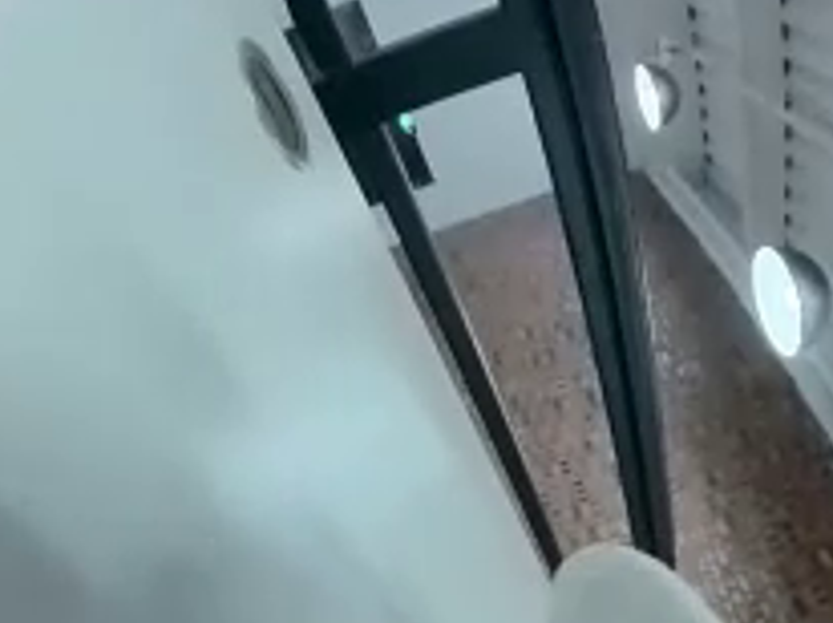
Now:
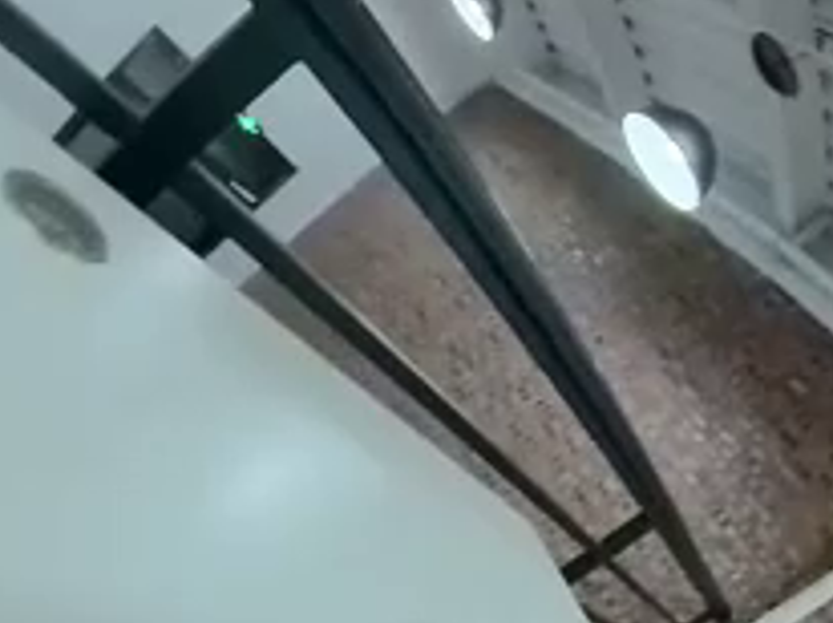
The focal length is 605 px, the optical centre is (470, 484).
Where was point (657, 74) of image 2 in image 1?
[798, 220]
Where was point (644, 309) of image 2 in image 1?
[707, 433]
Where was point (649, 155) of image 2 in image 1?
[766, 290]
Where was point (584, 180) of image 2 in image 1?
[693, 292]
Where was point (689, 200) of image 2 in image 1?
[789, 346]
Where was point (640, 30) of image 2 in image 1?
[798, 173]
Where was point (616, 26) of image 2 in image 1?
[776, 161]
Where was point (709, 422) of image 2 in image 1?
[731, 562]
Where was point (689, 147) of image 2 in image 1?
[807, 297]
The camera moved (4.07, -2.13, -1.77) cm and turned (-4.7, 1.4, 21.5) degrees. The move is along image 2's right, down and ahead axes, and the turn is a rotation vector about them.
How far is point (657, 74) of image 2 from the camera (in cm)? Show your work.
Same point in image 1: (798, 220)
Lens distortion: too large to triangulate
Depth by eye ≈ 400.3 cm
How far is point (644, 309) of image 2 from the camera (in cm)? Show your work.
Same point in image 1: (707, 433)
Lens distortion: too large to triangulate
Depth by eye ≈ 382.9 cm
